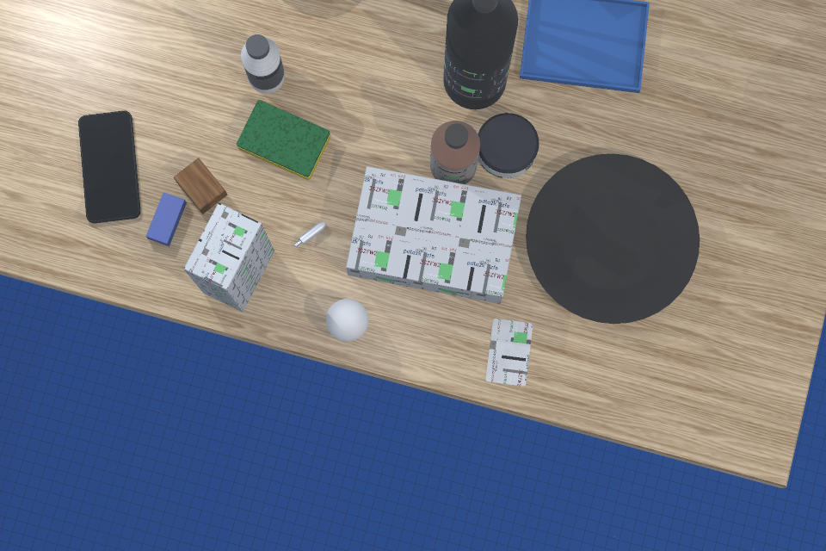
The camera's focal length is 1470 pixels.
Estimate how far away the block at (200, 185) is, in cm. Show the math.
Physical size ≈ 4.3 cm
Edges: (188, 195), (213, 175)
Size in the image = √((213 - 188)² + (195 - 175)²) = 32 px
Depth = focal length × physical size / size in the image = 1470 × 4.3 / 32 = 197.5 cm
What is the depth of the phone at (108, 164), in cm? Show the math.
Physical size ≈ 15.2 cm
Edges: (104, 113), (114, 220)
Size in the image = √((114 - 104)² + (220 - 113)²) = 107 px
Depth = focal length × physical size / size in the image = 1470 × 15.2 / 107 = 208.8 cm
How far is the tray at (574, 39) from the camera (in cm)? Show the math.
Physical size ≈ 16.8 cm
Edges: (525, 34), (645, 47)
Size in the image = √((645 - 525)² + (47 - 34)²) = 121 px
Depth = focal length × physical size / size in the image = 1470 × 16.8 / 121 = 204.1 cm
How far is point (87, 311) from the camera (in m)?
2.627
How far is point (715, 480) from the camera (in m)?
2.572
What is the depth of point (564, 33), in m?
2.048
